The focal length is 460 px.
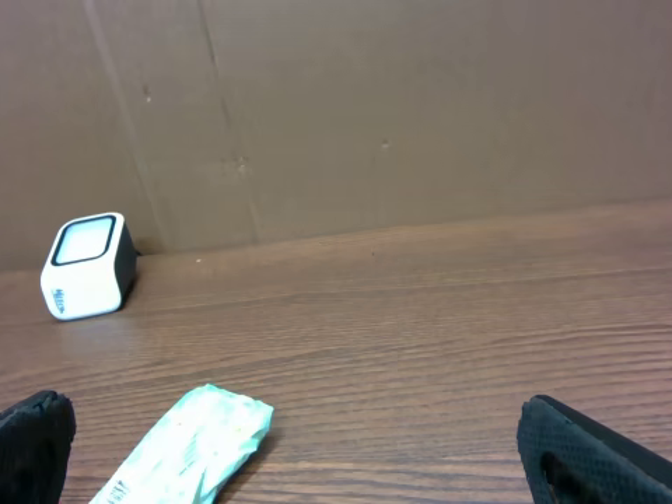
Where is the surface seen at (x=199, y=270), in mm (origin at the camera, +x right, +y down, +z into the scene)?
(-184, 25, 599)

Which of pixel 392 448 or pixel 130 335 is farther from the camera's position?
pixel 130 335

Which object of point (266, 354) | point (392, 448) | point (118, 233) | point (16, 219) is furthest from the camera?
point (16, 219)

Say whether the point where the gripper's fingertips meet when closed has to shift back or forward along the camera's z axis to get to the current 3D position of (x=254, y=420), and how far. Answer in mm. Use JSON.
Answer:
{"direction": "forward", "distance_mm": 212}

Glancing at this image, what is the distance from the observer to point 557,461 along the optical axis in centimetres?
8.5

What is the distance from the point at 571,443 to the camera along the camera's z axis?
0.081 metres

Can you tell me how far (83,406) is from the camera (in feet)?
1.261

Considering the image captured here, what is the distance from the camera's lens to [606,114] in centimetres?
55.7

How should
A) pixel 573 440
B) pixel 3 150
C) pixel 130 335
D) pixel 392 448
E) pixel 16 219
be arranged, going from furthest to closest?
pixel 16 219
pixel 3 150
pixel 130 335
pixel 392 448
pixel 573 440

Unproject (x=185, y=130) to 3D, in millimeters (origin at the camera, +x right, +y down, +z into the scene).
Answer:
(-201, -161, 591)

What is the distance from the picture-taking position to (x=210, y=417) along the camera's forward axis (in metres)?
0.309

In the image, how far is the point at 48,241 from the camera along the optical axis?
0.679m

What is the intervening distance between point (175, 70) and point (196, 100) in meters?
0.043

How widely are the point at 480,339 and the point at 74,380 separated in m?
0.378

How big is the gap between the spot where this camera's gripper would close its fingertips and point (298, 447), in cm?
24.6

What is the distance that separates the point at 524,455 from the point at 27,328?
596 millimetres

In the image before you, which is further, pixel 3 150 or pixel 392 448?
pixel 3 150

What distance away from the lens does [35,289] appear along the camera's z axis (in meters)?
0.622

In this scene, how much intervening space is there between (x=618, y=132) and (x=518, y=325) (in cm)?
31.7

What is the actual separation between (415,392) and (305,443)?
0.300 ft

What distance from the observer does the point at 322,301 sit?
486 millimetres

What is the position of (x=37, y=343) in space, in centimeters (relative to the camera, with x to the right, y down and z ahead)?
(-34.0, 10.4, 49.0)

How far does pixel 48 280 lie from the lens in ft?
1.652

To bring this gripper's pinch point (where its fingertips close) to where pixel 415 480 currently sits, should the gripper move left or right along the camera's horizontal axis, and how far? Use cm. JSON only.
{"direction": "right", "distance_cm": 5.5}

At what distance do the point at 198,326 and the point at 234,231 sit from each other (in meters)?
0.208

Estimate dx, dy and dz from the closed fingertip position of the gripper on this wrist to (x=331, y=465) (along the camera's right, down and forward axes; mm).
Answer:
(3, 107, 206)

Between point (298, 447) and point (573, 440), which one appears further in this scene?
point (298, 447)
